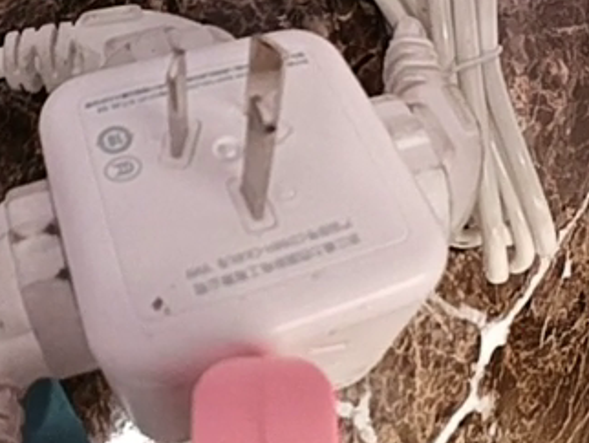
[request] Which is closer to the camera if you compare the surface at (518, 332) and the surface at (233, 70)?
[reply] The surface at (233, 70)
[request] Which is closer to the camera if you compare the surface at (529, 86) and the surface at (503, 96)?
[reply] The surface at (503, 96)
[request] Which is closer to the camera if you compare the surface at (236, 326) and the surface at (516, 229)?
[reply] The surface at (236, 326)
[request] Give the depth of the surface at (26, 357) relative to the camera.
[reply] 9.1 centimeters
